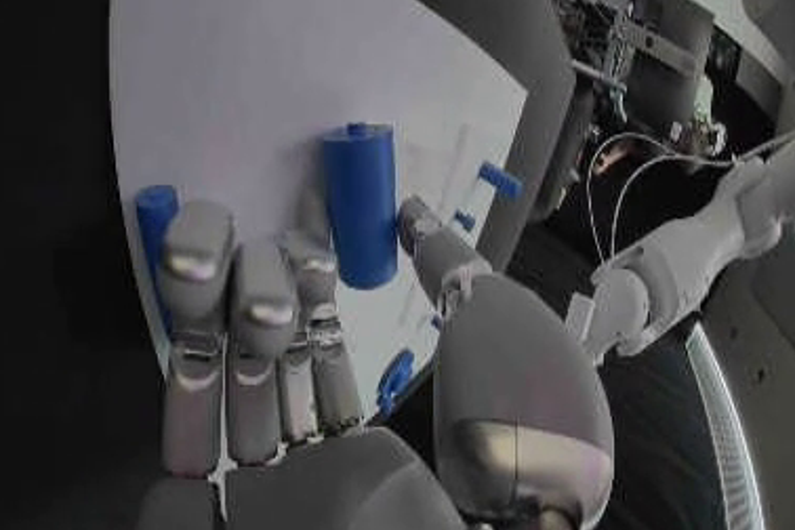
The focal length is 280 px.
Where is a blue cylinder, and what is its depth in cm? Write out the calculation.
Position in the image: (360, 205)
Opposite edges: (325, 208), (397, 206)
Size in pixels = √((397 − 325)² + (208 − 206)²) = 72 px
True size ≈ 3.4 cm
Depth = focal length × true size / size in pixels = 280 × 3.4 / 72 = 13.2 cm
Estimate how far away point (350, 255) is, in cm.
14.1
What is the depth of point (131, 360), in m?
0.10
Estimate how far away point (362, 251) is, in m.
0.14
